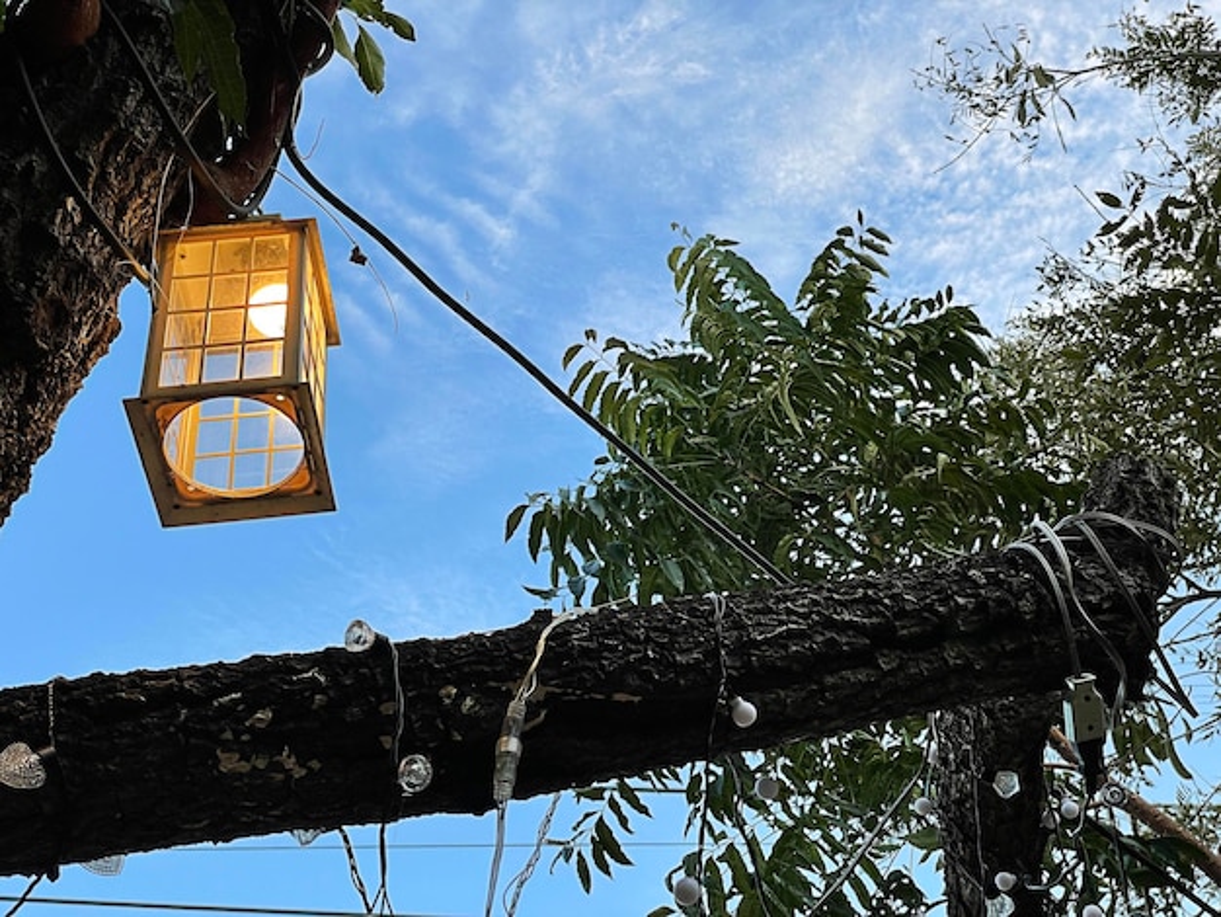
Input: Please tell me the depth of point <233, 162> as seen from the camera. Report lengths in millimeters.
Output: 1795
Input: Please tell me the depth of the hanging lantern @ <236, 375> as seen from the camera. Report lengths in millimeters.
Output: 1765
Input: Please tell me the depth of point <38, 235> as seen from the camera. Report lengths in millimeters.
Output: 1581
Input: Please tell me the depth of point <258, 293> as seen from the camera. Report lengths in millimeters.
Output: 1848
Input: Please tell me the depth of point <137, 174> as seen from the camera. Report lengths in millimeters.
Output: 1677
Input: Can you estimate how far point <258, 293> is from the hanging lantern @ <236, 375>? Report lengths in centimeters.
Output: 11.3
